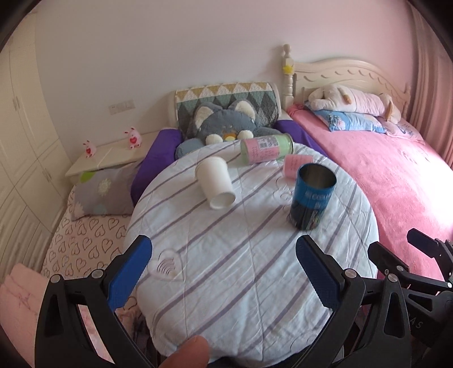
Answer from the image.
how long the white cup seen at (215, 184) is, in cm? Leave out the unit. 11.1
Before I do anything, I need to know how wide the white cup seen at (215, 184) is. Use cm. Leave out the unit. 6.3
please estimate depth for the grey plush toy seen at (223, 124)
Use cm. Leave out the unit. 95.9
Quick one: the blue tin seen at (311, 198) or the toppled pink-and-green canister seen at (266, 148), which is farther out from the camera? toppled pink-and-green canister
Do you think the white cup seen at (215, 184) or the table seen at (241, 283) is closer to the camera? table
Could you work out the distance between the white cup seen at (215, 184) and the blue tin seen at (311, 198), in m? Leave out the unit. 0.177
